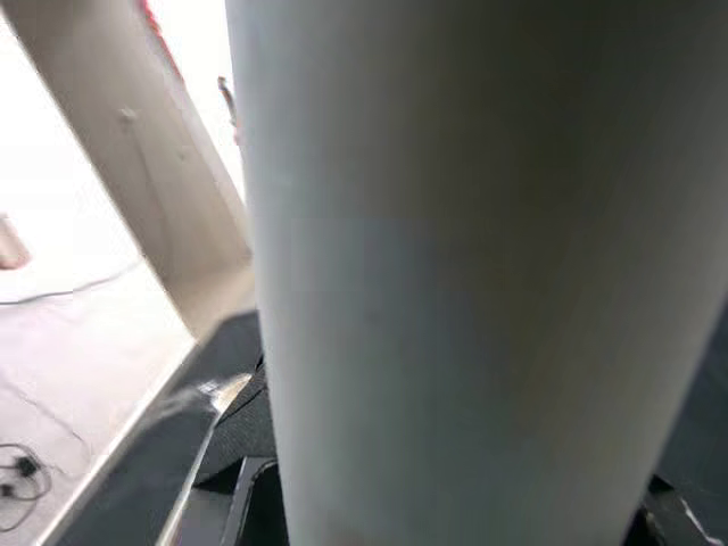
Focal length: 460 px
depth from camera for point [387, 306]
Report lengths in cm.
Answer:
Around 4.7 centimeters.
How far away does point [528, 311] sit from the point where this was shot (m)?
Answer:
Roughly 0.045 meters from the viewpoint.
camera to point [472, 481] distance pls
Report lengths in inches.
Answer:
About 2.1 inches from the camera.
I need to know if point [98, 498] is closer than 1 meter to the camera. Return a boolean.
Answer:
True
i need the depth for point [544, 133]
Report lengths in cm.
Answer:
Maybe 3.9 centimeters.
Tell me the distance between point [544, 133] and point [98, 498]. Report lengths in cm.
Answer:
Looks like 62.5 centimeters.
